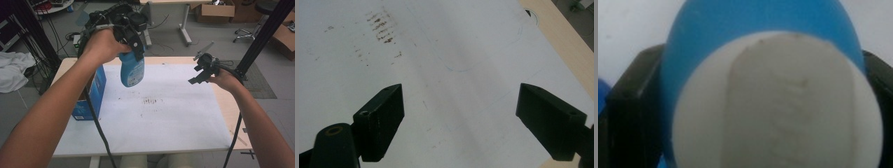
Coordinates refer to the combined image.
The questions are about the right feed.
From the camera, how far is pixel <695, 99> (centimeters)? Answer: Looking through the camera, pixel <695, 99> is about 7 cm away.
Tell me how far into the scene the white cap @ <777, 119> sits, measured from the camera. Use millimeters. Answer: Along the camera's viewing axis, the white cap @ <777, 119> is 66 mm out.
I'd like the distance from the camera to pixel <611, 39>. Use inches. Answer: The camera is separated from pixel <611, 39> by 17 in.
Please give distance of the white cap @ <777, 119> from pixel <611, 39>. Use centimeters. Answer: The 3D distance between the white cap @ <777, 119> and pixel <611, 39> comes to 44 cm.
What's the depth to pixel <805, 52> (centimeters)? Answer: Pixel <805, 52> sits 7 cm from the camera.
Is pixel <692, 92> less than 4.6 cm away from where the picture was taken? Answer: No.
